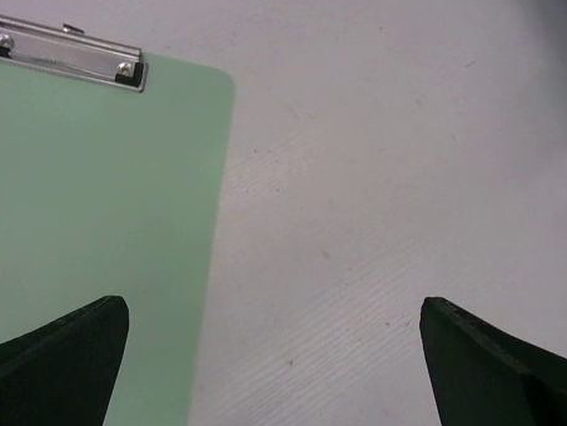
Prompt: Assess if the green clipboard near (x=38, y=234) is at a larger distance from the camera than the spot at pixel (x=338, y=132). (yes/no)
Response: no

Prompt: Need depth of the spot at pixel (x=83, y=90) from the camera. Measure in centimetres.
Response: 32.7 centimetres

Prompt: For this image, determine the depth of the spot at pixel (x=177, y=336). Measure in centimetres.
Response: 30.9 centimetres

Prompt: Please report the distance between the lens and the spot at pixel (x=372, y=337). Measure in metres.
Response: 0.343 metres

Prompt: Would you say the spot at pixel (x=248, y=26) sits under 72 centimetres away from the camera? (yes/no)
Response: yes

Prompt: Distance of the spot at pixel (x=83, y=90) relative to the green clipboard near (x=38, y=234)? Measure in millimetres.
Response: 98 millimetres

